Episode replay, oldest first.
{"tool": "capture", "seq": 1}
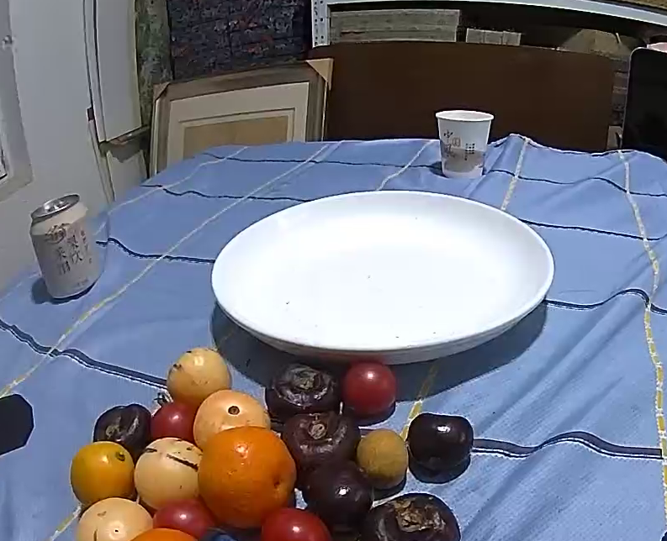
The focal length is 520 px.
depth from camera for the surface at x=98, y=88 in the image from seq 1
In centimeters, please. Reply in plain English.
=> It's 155.7 cm away.
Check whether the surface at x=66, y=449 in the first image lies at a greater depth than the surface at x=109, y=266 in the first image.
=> No
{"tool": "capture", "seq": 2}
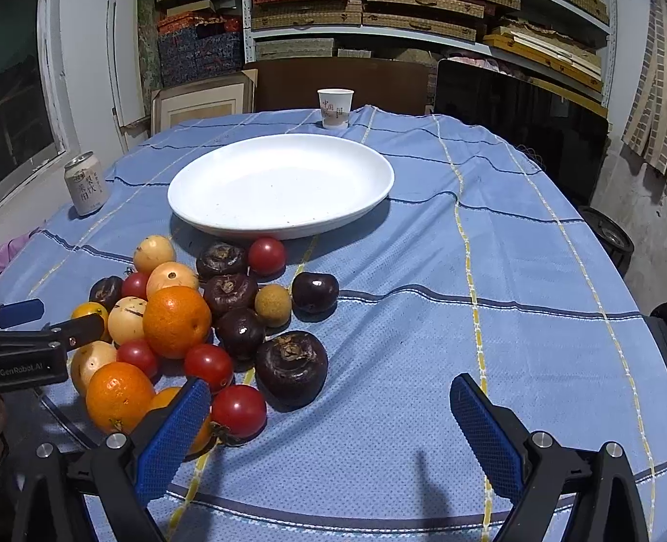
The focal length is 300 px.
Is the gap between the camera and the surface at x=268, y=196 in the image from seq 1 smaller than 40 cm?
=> No
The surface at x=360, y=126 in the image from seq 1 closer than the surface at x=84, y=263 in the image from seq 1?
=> No
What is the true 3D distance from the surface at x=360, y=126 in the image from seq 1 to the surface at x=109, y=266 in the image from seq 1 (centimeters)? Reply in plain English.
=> ~116.7 cm
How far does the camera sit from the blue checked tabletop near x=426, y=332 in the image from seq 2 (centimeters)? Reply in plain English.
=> Estimated at 19.9 cm.
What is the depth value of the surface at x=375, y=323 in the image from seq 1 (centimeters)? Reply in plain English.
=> The depth is 35.8 cm.
